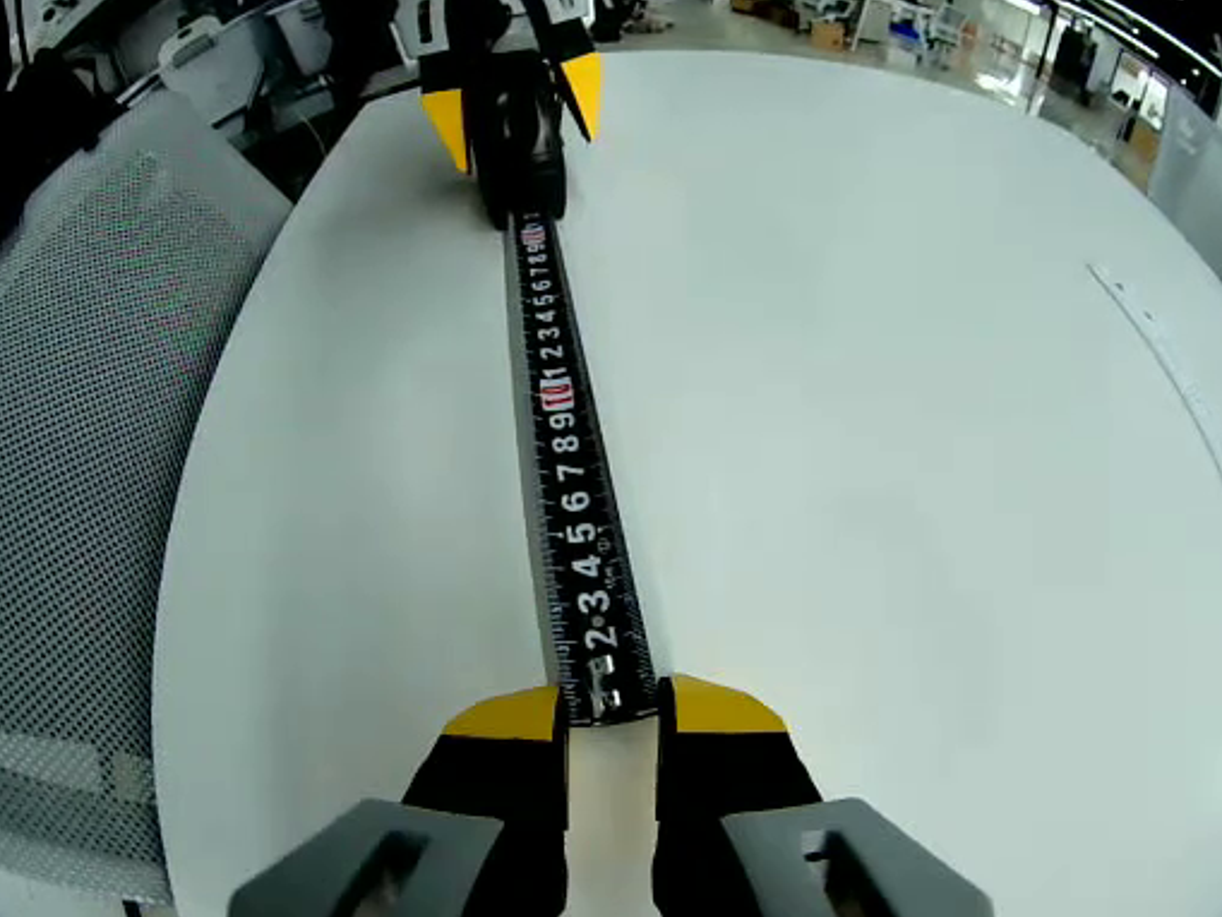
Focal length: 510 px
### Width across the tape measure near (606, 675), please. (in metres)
0.025 m.

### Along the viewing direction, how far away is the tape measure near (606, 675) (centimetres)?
11.6 cm.

